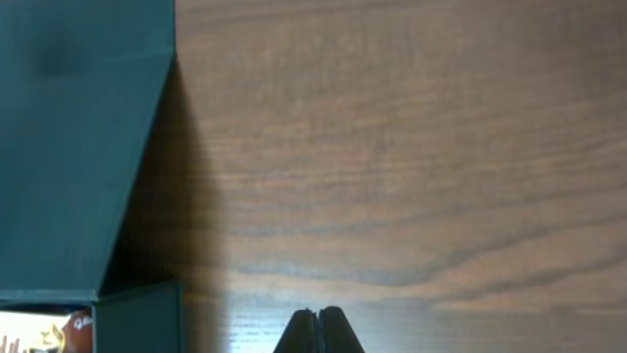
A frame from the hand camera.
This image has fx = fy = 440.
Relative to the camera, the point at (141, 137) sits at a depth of 28.2 cm.
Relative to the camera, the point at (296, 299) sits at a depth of 28.3 cm.
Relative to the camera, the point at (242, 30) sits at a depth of 30.8 cm.
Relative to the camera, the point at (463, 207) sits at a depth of 25.9 cm.
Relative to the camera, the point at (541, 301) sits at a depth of 24.4 cm.
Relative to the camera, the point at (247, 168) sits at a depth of 29.9 cm.
